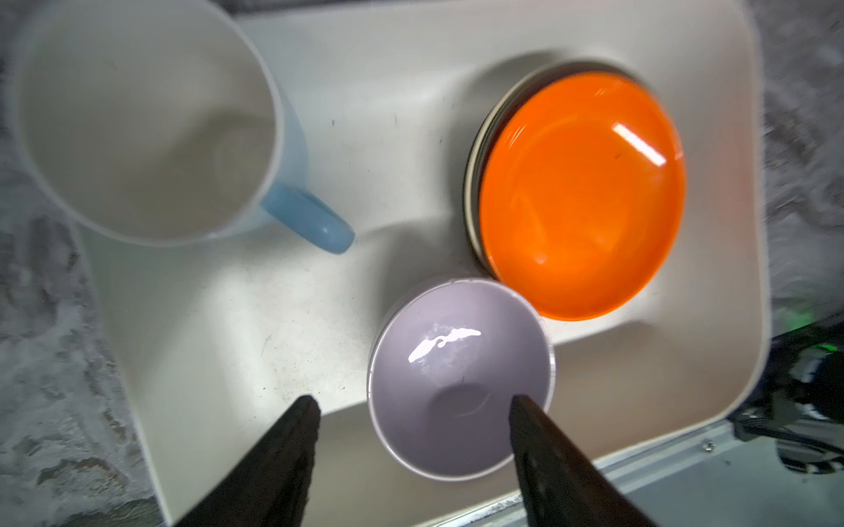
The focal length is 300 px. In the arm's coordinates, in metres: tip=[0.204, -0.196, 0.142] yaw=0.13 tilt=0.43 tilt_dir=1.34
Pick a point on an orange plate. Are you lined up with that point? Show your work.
Orange plate: pixel (584, 174)
Spot straight below the gripper: (391, 335)
Offset right in the image: about 0.139 m
Offset up in the image: about 0.090 m
Image right, in the arm's axes = (cos(yaw), sin(yaw)) = (cos(0.13), sin(0.13)) = (0.992, 0.130)
Image up, in the arm's axes = (-sin(yaw), cos(yaw)) = (-0.130, 0.992)
Move = offset right * image right + offset up * image up = 0.139 * (0.992, 0.130) + 0.090 * (-0.130, 0.992) = (0.126, 0.107) m
New position = tip + move = (0.204, -0.196) + (0.126, 0.107) = (0.330, -0.089) m
Distance to move = sqrt(0.126^2 + 0.107^2) = 0.165 m
Lined up (within 0.02 m)? 0.165 >= 0.02, so no
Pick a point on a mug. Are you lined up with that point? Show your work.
Mug: pixel (115, 86)
Spot straight below the gripper: (391, 335)
Offset right in the image: about -0.108 m
Offset up in the image: about 0.108 m
Image right, in the arm's axes = (cos(yaw), sin(yaw)) = (cos(0.13), sin(0.13)) = (0.992, 0.130)
Image up, in the arm's axes = (-sin(yaw), cos(yaw)) = (-0.130, 0.992)
Move = offset right * image right + offset up * image up = -0.108 * (0.992, 0.130) + 0.108 * (-0.130, 0.992) = (-0.121, 0.093) m
New position = tip + move = (0.204, -0.196) + (-0.121, 0.093) = (0.083, -0.103) m
Distance to move = sqrt((-0.121)^2 + 0.093^2) = 0.153 m
Lined up (within 0.02 m)? 0.153 >= 0.02, so no
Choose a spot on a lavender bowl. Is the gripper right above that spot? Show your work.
Lavender bowl: pixel (461, 350)
Spot straight below the gripper: (391, 335)
Offset right in the image: about 0.056 m
Offset up in the image: about -0.029 m
Image right, in the arm's axes = (cos(yaw), sin(yaw)) = (cos(0.13), sin(0.13)) = (0.992, 0.130)
Image up, in the arm's axes = (-sin(yaw), cos(yaw)) = (-0.130, 0.992)
Move = offset right * image right + offset up * image up = 0.056 * (0.992, 0.130) + (-0.029) * (-0.130, 0.992) = (0.059, -0.021) m
New position = tip + move = (0.204, -0.196) + (0.059, -0.021) = (0.263, -0.217) m
Distance to move = sqrt(0.059^2 + (-0.021)^2) = 0.063 m
Lined up (within 0.02 m)? 0.063 >= 0.02, so no
